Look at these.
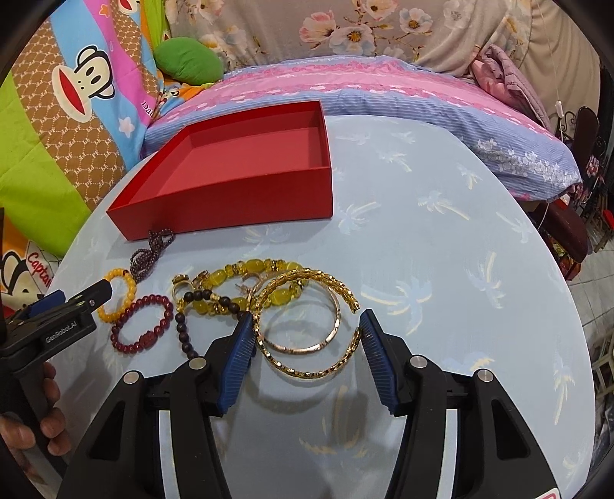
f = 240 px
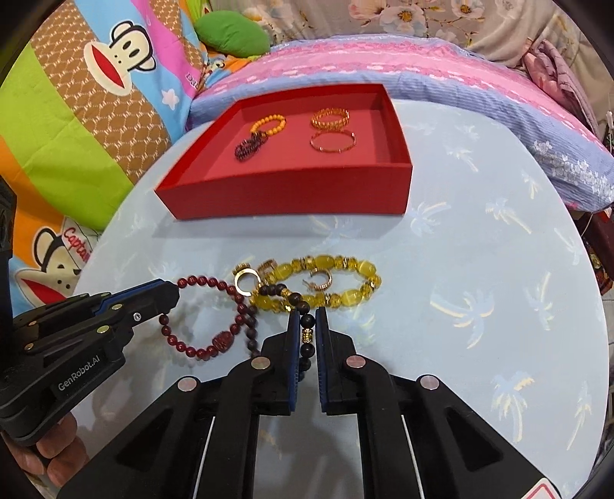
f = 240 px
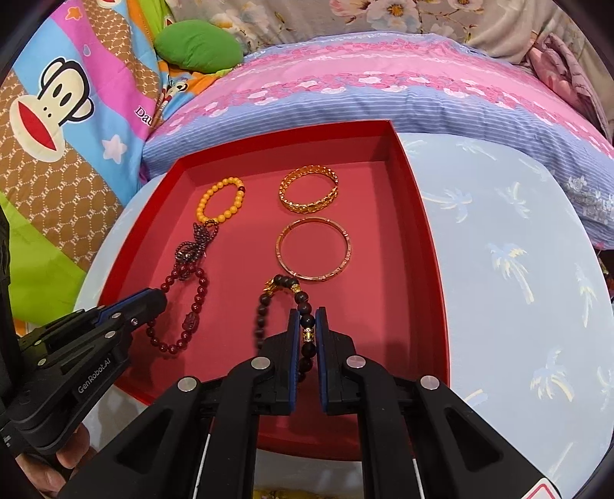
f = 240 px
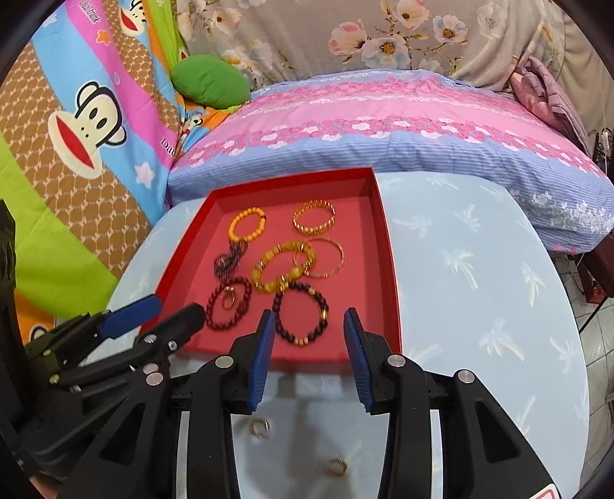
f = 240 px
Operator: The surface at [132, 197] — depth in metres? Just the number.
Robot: 0.357
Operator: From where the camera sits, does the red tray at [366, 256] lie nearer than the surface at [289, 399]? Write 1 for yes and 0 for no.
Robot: 0
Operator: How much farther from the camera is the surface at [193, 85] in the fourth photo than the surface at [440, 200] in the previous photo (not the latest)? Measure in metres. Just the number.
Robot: 0.426
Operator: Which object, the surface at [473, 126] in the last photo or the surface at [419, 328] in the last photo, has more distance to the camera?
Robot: surface at [473, 126] in the last photo
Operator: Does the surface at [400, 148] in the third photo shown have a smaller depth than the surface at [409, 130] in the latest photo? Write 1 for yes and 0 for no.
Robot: 1
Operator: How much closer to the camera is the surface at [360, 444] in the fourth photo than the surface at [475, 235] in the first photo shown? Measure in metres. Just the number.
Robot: 0.038
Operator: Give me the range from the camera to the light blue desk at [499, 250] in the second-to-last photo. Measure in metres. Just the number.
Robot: 0.140
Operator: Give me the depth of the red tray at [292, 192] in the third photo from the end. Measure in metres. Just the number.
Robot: 0.182
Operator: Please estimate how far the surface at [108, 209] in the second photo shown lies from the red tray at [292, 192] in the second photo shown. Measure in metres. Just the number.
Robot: 0.360
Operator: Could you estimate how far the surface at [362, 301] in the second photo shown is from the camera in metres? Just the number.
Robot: 0.154
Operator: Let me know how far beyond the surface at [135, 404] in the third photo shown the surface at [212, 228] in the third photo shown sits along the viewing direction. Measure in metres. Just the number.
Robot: 0.082
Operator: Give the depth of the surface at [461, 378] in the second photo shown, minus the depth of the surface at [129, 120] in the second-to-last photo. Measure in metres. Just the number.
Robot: -0.206
